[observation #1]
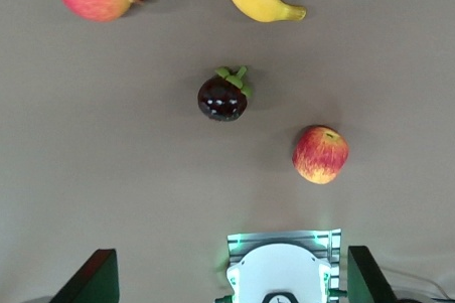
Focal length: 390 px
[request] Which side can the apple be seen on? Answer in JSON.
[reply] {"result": "right"}
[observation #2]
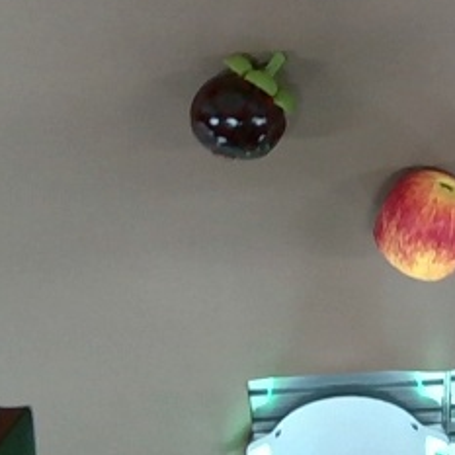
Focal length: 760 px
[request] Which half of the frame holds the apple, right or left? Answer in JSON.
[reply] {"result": "right"}
